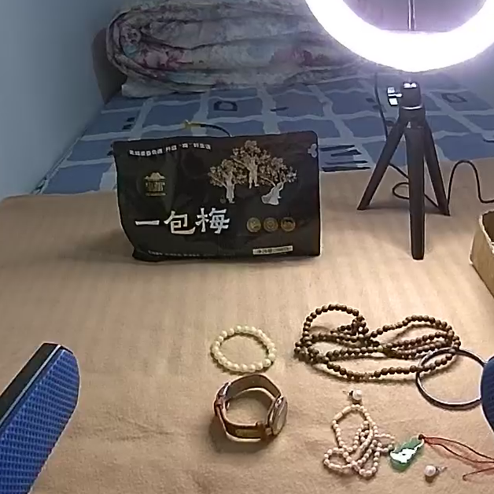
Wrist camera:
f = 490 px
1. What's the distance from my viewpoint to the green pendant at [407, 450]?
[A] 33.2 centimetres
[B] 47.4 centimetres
A
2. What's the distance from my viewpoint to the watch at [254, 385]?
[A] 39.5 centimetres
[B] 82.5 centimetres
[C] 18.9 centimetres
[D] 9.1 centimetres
A
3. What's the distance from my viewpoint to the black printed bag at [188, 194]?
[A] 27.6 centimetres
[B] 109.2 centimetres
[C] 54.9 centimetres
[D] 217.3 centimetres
C
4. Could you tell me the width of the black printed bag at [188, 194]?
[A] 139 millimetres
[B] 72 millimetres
A
